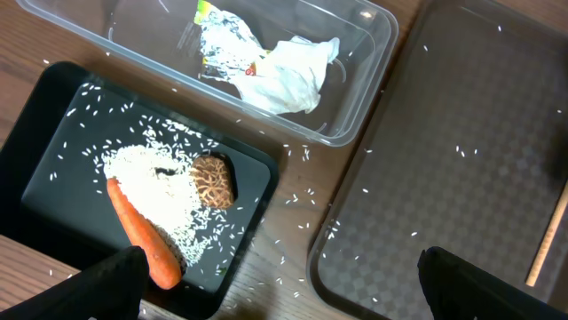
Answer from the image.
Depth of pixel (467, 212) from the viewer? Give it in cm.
34.2cm.

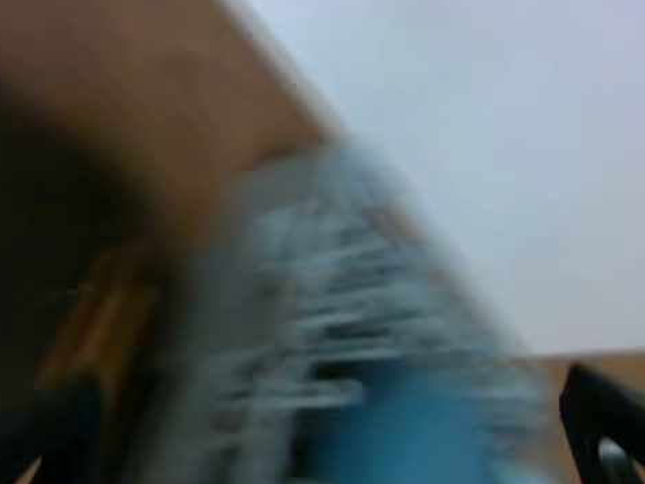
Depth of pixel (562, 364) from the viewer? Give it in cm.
78.7cm.

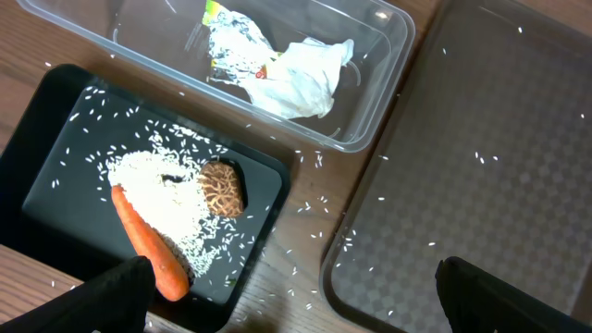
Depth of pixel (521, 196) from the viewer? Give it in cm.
34.5cm.

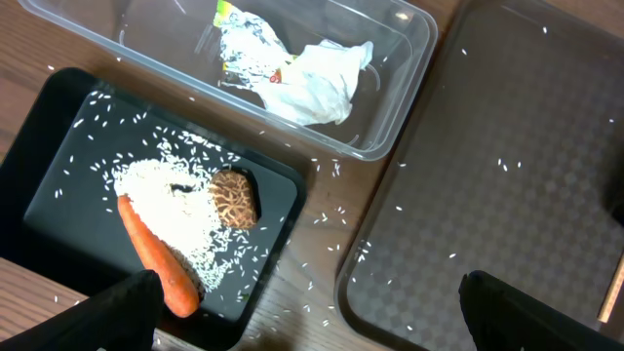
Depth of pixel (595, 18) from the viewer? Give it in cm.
36.0cm.

